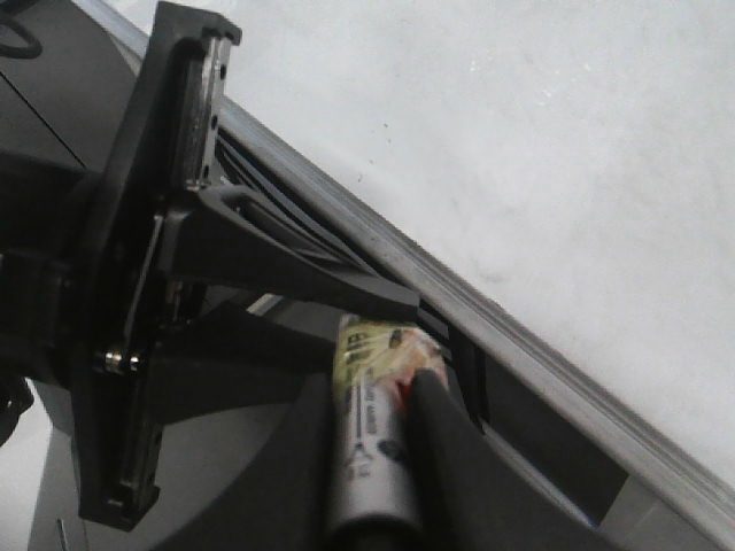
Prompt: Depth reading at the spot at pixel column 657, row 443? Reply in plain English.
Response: I'd estimate 8.0 in.

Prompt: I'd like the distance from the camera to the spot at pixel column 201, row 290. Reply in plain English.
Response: The depth is 7.3 in.

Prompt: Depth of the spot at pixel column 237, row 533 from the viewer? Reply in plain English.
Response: Around 2.5 in.

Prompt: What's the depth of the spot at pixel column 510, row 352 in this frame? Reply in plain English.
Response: I'd say 9.4 in.

